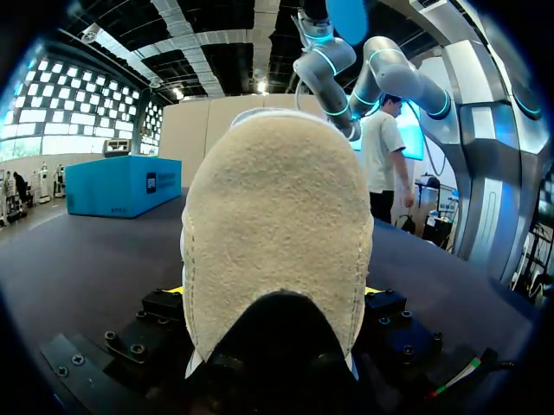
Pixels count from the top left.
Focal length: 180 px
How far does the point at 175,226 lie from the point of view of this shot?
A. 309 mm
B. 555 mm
A
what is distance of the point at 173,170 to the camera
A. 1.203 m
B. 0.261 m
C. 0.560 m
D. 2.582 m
C
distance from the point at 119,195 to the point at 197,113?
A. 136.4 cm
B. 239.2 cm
B
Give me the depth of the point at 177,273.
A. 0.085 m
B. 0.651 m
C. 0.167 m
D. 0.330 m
C
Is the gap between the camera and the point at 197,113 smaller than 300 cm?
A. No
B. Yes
B
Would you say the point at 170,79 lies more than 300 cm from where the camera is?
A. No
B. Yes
B
